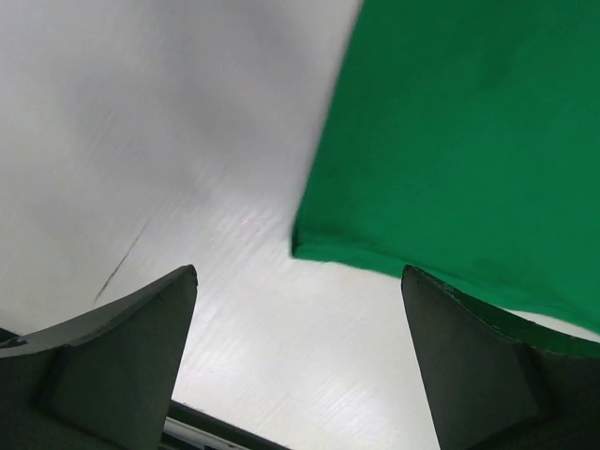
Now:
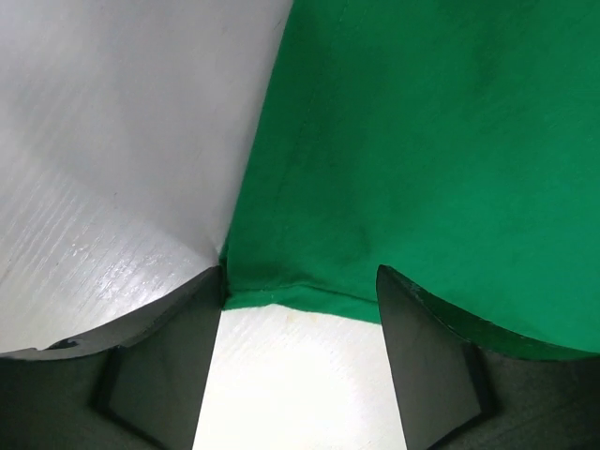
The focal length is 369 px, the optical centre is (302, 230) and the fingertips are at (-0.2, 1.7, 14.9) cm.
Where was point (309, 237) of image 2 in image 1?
[365, 204]
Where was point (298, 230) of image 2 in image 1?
[357, 197]
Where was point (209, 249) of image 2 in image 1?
[288, 212]
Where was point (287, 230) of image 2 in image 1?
[347, 196]
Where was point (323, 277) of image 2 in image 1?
[376, 240]
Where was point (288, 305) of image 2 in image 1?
[346, 262]
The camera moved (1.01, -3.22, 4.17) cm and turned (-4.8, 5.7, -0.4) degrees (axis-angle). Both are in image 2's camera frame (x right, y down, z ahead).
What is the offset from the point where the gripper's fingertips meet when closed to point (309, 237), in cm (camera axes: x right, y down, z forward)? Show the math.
Same point in image 1: (365, 204)
Lens distortion: small
Corrected for the turn = (365, 204) rotated by (4.8, -5.7, 0.4) degrees = (328, 173)
Shift in y = 173 − 237 = -64 px
Pixels from centre = 173 − 230 = -57 px
Depth = (focal length × move down − pixels from centre × move ahead) ÷ shift = (369 × (-3.22) − (-57) × 4.17) ÷ (-64) = (-1188.18 − (-237.69)) ÷ (-64) = -950.49 ÷ (-64) = 14.9 cm
Right of the camera = (x − centre x) × depth ÷ focal length = (309 − 302) × 14.9 ÷ 369 = 0.3 cm
Down from the camera = (y − centre y) × depth ÷ focal length = (237 − 230) × 14.9 ÷ 369 = 0.3 cm
Offset = (right, down, depth) − fingertips = (0.3, 0.3, 14.9) − (-0.2, 1.7, 14.9) = (0.5, -1.4, 0.0) cm
Between the fingers? maybe
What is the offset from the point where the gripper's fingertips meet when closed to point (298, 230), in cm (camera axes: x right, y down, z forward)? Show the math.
Same point in image 1: (357, 197)
Lens distortion: small
Corrected for the turn = (357, 197) rotated by (4.8, -5.7, 0.4) degrees = (321, 166)
Shift in y = 166 − 230 = -64 px
Pixels from centre = 166 − 230 = -64 px
Depth = (focal length × move down − pixels from centre × move ahead) ÷ shift = (369 × (-3.22) − (-64) × 4.17) ÷ (-64) = (-1188.18 − (-266.88)) ÷ (-64) = -921.3 ÷ (-64) = 14.4 cm
Right of the camera = (x − centre x) × depth ÷ focal length = (298 − 302) × 14.4 ÷ 369 = -0.2 cm
Down from the camera = (y − centre y) × depth ÷ focal length = (230 − 230) × 14.4 ÷ 369 = 0.0 cm
Offset = (right, down, depth) − fingertips = (-0.2, 0.0, 14.4) − (-0.2, 1.7, 14.9) = (0.0, -1.7, -0.5) cm
Between the fingers? maybe
